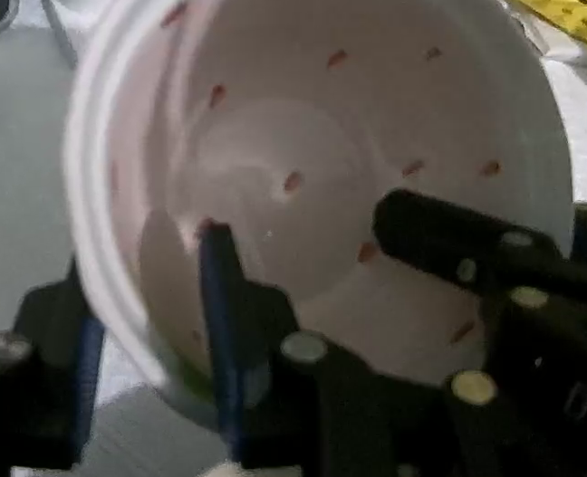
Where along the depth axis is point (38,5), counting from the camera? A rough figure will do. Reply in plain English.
Point (38,5) has a depth from the camera of 277 mm.

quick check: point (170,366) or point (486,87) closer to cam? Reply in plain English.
Depth-wise, of point (170,366) and point (486,87), the nearer is point (170,366).

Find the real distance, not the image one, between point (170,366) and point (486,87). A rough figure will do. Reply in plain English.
distance from point (170,366) to point (486,87) is roughly 105 mm

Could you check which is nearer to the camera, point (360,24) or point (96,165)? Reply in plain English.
In the depth comparison of point (360,24) and point (96,165), the closer one is point (96,165).

